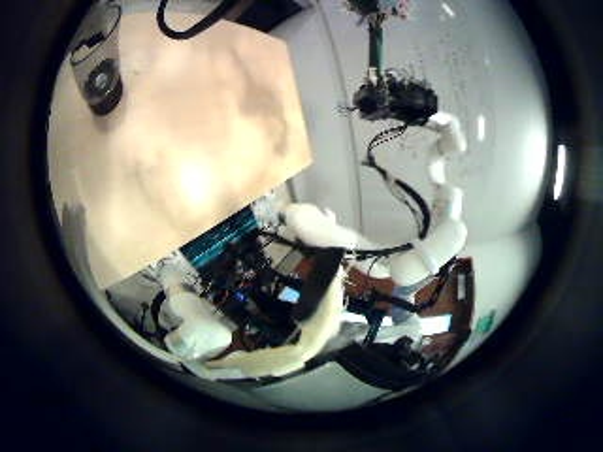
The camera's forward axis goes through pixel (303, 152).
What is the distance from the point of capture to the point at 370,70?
31.5 centimetres

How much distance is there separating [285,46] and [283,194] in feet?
4.804

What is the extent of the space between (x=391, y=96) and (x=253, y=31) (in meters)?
0.677

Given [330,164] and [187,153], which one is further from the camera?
[330,164]

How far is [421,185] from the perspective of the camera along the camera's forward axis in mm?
910

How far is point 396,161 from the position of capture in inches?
38.89

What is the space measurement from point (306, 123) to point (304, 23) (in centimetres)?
97.9

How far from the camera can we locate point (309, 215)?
1.345 feet

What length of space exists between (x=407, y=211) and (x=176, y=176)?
150.9cm

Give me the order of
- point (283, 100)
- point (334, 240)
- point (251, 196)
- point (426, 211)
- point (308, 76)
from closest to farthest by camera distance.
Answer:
point (426, 211) < point (334, 240) < point (251, 196) < point (283, 100) < point (308, 76)

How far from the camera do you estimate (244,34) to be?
1.595 feet

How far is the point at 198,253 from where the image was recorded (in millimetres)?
349

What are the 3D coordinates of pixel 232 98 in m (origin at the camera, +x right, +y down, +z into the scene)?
(-0.257, -0.196, 0.465)

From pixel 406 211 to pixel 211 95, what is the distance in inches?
59.81

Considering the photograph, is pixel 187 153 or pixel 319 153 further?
pixel 319 153

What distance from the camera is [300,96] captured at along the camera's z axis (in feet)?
4.234

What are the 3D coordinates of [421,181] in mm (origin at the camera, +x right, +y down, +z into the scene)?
(923, 227, 905)

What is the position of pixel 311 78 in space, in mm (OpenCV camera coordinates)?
(73, -663, 1176)

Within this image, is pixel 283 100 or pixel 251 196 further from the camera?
pixel 283 100

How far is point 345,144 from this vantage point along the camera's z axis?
118.7 centimetres

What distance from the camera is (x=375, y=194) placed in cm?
114.6

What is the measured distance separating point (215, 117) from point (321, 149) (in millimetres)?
1023

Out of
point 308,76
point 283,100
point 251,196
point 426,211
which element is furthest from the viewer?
point 308,76
